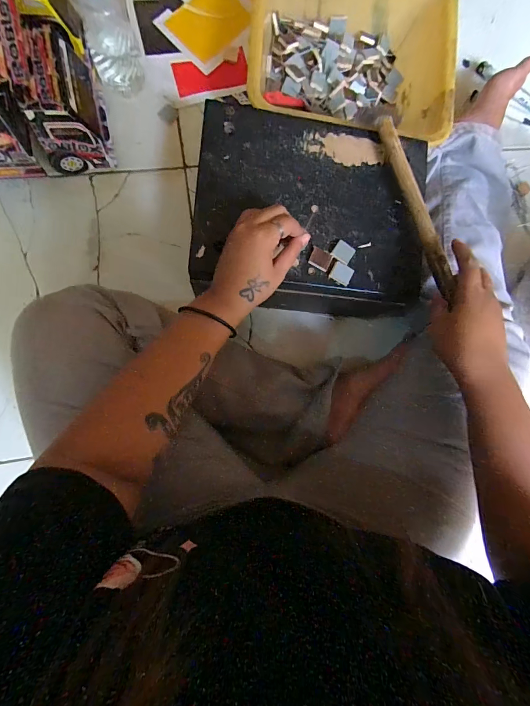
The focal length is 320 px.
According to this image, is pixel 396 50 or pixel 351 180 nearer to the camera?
pixel 351 180

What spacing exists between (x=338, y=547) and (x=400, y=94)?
659mm

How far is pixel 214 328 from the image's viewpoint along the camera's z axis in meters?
0.321

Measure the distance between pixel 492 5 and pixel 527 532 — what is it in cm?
89.4

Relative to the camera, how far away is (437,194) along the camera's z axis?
1.594 ft

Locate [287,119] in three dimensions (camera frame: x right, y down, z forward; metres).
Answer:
(0.027, -0.276, 0.383)

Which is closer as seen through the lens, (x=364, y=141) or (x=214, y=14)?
(x=364, y=141)

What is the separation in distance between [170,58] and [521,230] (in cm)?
65.6

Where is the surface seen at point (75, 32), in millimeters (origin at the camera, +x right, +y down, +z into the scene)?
(-242, -410, 414)

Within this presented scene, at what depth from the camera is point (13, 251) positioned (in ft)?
1.518

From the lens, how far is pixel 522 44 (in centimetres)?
57.9

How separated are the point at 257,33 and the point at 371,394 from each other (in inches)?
18.63

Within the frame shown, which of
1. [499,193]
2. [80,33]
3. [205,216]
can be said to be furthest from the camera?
[499,193]

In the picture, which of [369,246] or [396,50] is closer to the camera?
[369,246]

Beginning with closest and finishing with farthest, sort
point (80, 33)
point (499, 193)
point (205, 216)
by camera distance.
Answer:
point (205, 216), point (80, 33), point (499, 193)

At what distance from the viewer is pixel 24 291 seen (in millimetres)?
461

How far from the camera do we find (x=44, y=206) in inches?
18.64

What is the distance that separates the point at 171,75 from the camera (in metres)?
0.504

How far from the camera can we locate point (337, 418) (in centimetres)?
43.1

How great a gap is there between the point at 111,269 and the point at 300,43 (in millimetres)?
438

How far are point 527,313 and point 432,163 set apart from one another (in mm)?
273

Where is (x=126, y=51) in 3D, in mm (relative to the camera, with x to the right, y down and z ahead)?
(-188, -408, 438)

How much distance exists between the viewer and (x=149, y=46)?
50.3 cm
